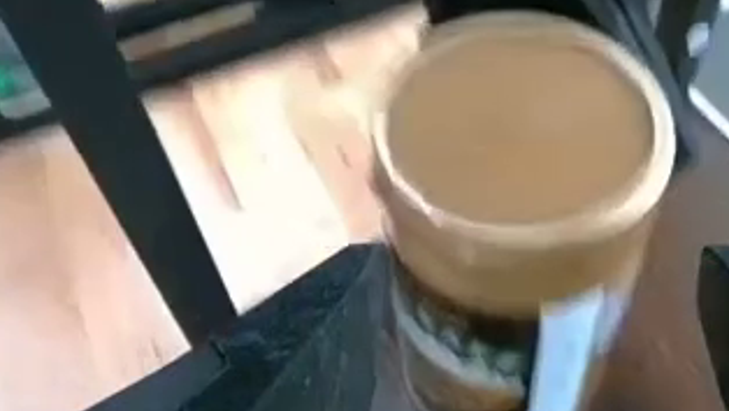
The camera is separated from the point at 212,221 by 41 centimeters.
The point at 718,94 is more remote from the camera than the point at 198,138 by 102 centimeters.
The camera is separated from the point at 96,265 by 40 centimeters.
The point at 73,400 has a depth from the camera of 36 centimeters.
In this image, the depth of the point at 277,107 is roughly 45 centimeters.
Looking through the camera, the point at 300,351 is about 7 centimeters away.
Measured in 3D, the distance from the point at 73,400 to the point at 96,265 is 7 centimeters.
